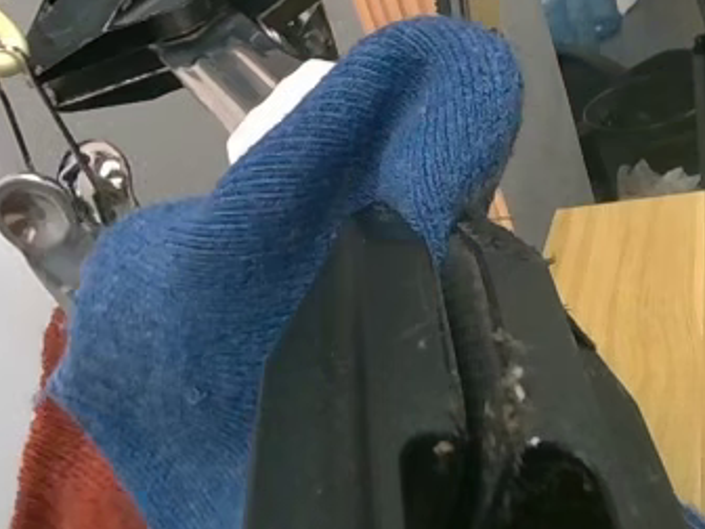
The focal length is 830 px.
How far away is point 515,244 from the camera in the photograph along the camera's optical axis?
89 millimetres

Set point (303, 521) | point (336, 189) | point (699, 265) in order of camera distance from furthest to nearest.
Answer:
point (699, 265)
point (336, 189)
point (303, 521)

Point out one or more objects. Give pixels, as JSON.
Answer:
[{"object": "metal clip", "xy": [59, 221]}]

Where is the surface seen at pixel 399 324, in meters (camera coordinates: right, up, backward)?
(0.004, -0.005, -0.072)

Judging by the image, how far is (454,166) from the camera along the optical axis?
0.092m

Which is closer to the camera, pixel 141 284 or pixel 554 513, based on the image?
pixel 554 513

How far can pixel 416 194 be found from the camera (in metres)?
0.091

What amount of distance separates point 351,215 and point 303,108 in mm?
15

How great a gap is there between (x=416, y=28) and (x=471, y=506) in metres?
0.059

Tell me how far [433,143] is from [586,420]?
0.038 meters

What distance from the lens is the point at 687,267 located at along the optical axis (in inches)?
19.94

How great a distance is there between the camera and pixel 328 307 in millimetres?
76

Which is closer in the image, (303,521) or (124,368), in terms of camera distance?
(303,521)

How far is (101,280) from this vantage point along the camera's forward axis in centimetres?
10.7

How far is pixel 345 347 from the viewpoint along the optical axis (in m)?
0.070

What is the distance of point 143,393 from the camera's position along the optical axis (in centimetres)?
10.5

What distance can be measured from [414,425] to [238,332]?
0.040m

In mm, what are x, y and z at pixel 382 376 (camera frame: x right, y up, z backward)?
(2, -9, -67)
